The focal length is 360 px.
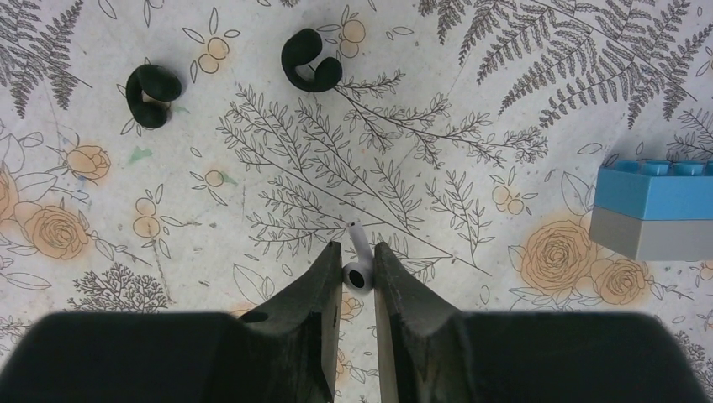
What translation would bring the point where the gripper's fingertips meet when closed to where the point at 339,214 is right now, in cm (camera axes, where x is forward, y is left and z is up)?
(3.1, 0.9, 1.4)

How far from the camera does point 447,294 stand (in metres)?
0.193

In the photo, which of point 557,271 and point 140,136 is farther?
point 557,271

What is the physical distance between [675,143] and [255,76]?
0.688 ft

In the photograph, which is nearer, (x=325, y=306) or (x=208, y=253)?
(x=325, y=306)

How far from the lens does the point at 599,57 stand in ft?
0.560

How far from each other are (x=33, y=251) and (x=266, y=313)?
0.565 feet

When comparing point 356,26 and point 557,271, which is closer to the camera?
point 356,26

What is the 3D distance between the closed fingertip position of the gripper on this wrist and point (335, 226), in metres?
0.035

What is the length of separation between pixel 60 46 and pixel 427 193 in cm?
17.7

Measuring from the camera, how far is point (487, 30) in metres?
0.165

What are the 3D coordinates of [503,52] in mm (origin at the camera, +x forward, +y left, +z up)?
(168, -66, 71)

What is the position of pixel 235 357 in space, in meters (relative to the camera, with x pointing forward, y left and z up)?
(0.033, 0.011, -0.014)

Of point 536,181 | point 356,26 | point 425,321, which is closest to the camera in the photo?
point 425,321

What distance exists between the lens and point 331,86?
0.526 feet

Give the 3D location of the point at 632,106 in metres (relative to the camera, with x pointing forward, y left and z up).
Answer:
(0.177, -0.134, 0.049)

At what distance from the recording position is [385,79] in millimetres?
168

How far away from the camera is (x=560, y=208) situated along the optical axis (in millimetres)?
186

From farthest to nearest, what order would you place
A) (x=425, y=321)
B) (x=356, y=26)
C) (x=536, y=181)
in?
(x=536, y=181), (x=356, y=26), (x=425, y=321)

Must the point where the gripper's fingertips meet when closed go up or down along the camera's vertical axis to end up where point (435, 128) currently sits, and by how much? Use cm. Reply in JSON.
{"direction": "up", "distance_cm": 5.5}

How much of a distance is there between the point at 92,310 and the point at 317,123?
0.150 meters

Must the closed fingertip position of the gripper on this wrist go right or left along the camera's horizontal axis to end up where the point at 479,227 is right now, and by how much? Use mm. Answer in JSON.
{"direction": "right", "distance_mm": 62}

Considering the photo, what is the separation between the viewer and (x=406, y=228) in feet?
0.603

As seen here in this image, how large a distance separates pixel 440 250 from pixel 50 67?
0.199 m

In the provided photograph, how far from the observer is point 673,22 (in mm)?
169

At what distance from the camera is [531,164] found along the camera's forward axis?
0.180 meters

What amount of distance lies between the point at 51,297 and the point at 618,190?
0.929ft
